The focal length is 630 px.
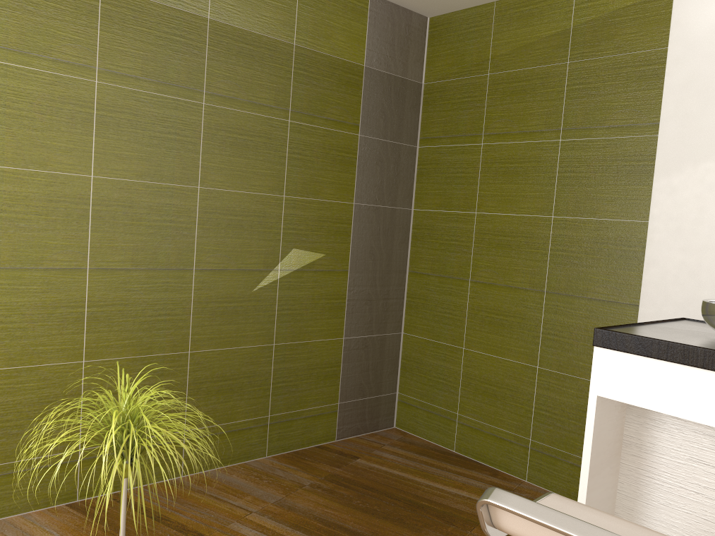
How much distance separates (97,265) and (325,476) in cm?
162

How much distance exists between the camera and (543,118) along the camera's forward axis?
3473mm

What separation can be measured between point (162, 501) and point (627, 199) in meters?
2.70

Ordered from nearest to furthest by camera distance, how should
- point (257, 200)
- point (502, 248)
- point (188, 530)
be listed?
point (188, 530)
point (257, 200)
point (502, 248)

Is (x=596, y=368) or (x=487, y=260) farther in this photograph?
(x=487, y=260)

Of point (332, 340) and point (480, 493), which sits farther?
point (332, 340)

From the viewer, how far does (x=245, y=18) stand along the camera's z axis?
3.21 meters

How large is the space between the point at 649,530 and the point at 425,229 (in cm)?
283

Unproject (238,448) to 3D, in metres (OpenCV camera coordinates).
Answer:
(-0.66, 1.00, 3.47)

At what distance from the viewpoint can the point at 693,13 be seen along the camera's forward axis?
114 inches

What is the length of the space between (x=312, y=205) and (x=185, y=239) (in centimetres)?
81

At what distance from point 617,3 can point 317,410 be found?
2779 millimetres

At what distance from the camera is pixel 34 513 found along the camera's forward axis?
276 cm

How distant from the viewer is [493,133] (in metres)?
3.72

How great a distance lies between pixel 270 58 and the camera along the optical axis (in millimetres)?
3338

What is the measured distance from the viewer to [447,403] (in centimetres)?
396

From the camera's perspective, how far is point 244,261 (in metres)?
3.36

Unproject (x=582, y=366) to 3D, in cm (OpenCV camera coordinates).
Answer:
(118, 52, 329)

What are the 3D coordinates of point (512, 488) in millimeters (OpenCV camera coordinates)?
(852, 1208, 3431)

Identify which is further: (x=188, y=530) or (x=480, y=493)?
(x=480, y=493)

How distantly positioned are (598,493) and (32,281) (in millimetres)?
2340

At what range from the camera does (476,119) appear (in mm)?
3810

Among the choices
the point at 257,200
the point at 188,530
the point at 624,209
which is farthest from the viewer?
the point at 257,200
